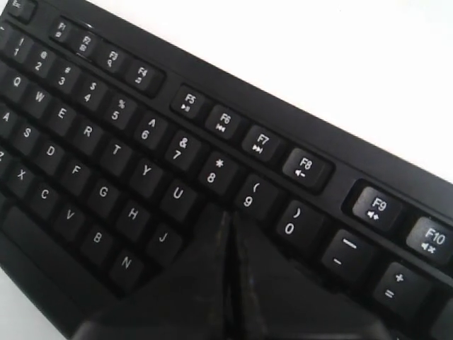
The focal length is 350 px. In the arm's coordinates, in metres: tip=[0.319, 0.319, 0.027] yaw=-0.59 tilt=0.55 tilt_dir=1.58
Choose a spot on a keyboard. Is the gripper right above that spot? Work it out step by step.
Keyboard: at (128, 136)
Going straight down, the gripper lands at: (244, 246)
Gap right in the image: about -0.059 m
Gap up in the image: about 0.046 m
Image right, in the arm's axes = (cos(yaw), sin(yaw)) = (cos(-0.59), sin(-0.59)) = (0.831, -0.556)
Image up, in the arm's axes = (-sin(yaw), cos(yaw)) = (0.556, 0.831)
Move = gap right * image right + gap up * image up = -0.059 * (0.831, -0.556) + 0.046 * (0.556, 0.831) = (-0.023, 0.071) m
New position = tip + move = (0.319, 0.319) + (-0.023, 0.071) = (0.296, 0.390) m
Distance to move = sqrt((-0.023)^2 + 0.071^2) = 0.075 m
Lined up (within 0.02 m)? 0.075 >= 0.02, so no
